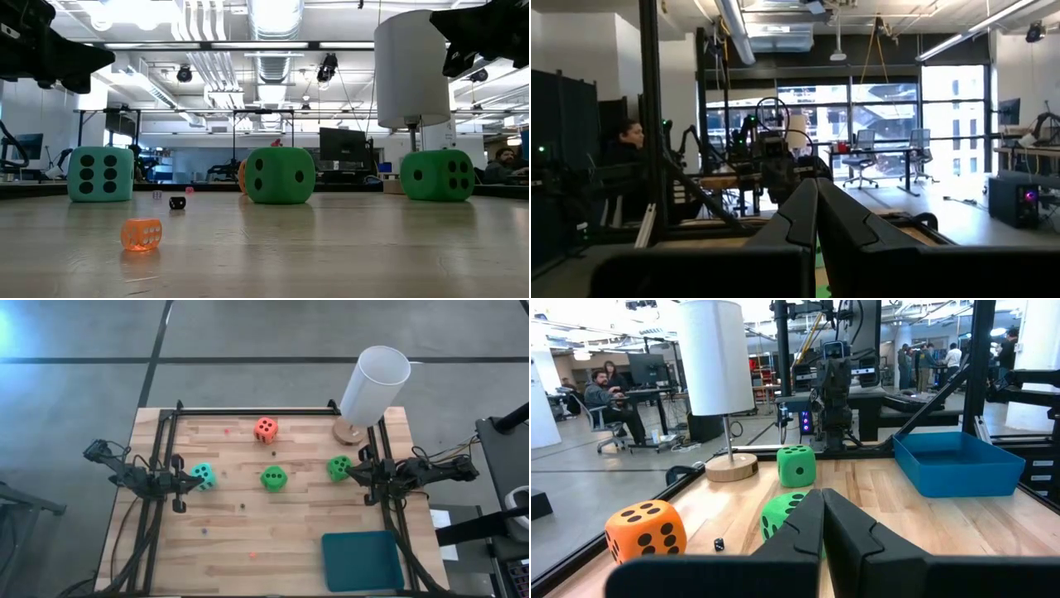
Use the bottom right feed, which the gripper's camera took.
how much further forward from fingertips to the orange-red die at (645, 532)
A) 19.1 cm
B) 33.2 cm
A) 19.1 cm
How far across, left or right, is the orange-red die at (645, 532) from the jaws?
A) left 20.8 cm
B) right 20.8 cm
A) left 20.8 cm
